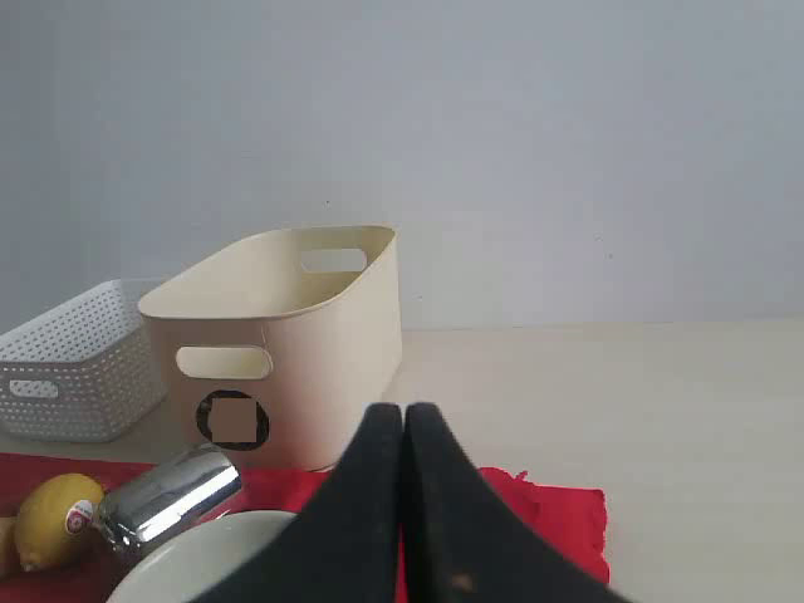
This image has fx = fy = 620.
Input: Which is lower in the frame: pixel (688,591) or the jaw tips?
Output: pixel (688,591)
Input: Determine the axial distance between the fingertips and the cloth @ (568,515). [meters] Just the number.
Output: 0.210
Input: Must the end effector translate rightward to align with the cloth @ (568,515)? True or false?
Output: true
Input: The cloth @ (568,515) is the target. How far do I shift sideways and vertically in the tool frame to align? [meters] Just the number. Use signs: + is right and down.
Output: 0.108, 0.203
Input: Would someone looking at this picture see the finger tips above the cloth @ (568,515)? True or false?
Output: true
